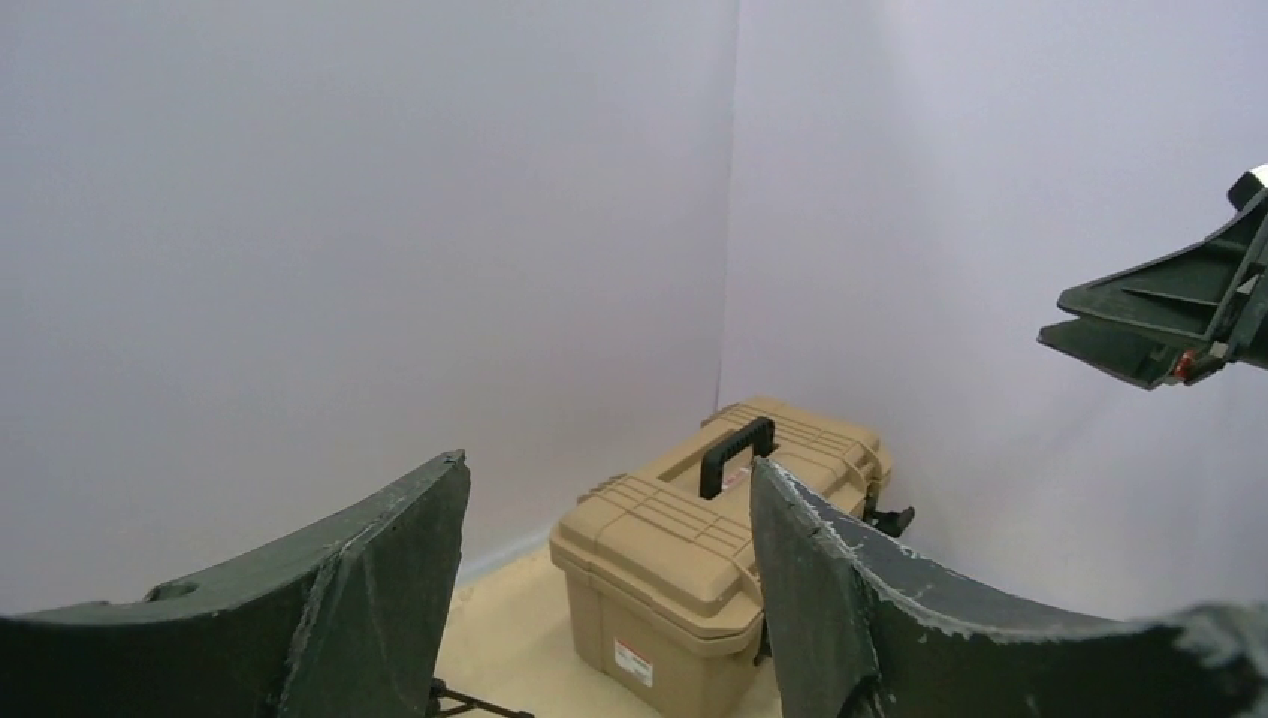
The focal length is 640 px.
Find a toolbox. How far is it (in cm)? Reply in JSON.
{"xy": [654, 537], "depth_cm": 67.5}
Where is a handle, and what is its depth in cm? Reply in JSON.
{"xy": [754, 437], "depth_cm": 79.6}
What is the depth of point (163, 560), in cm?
67.7
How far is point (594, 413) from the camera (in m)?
1.038
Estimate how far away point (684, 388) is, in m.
1.174
